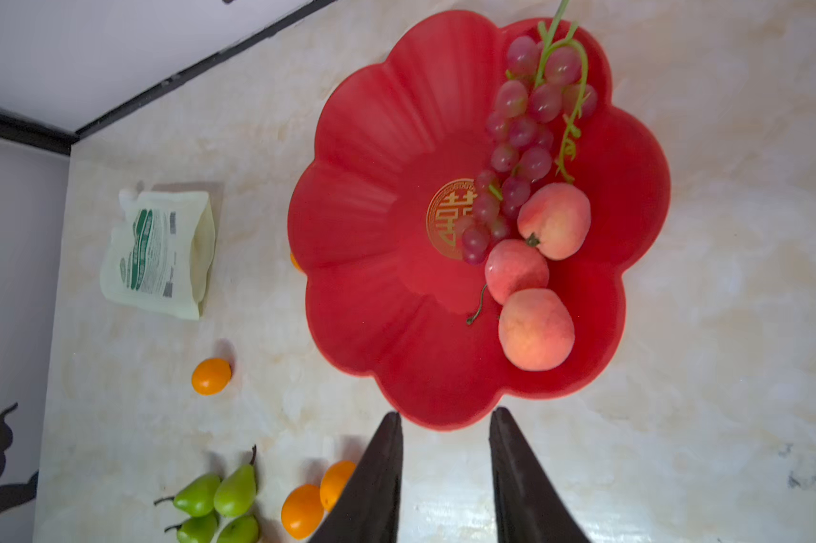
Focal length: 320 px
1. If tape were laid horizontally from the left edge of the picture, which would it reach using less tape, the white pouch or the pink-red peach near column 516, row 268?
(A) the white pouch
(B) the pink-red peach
(A) the white pouch
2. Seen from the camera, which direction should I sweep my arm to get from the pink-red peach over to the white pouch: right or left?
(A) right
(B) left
(B) left
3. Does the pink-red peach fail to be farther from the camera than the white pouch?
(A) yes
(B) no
(A) yes
